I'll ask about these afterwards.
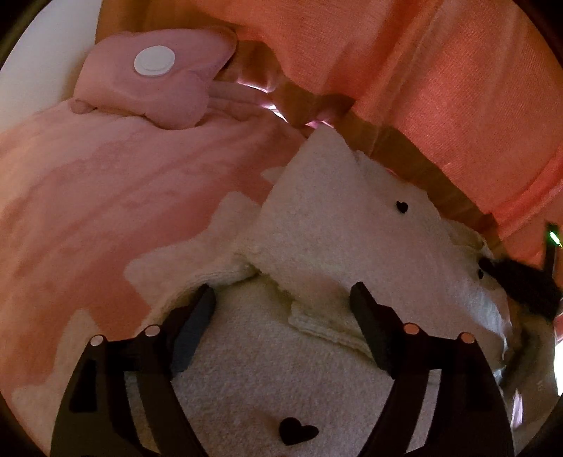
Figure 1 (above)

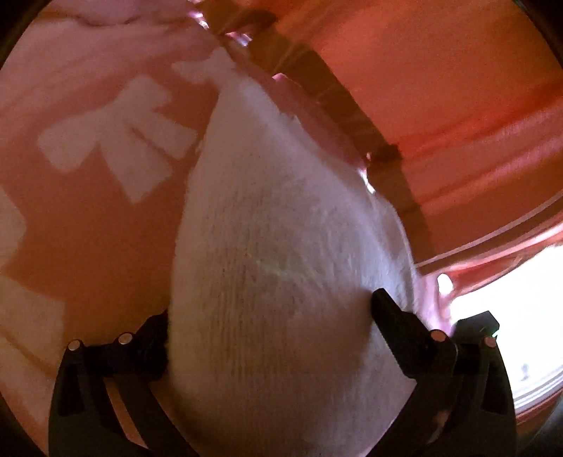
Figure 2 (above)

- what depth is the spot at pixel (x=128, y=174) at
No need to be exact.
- Its depth is about 4 inches.
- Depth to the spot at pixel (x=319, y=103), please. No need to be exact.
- Estimated at 11 inches.
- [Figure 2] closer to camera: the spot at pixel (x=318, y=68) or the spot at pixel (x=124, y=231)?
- The spot at pixel (x=124, y=231).
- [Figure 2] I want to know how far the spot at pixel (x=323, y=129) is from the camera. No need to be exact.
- It's about 12 inches away.
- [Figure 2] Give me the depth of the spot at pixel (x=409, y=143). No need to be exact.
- Close to 12 inches.
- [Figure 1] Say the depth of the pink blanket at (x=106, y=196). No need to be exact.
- About 5 inches from the camera.
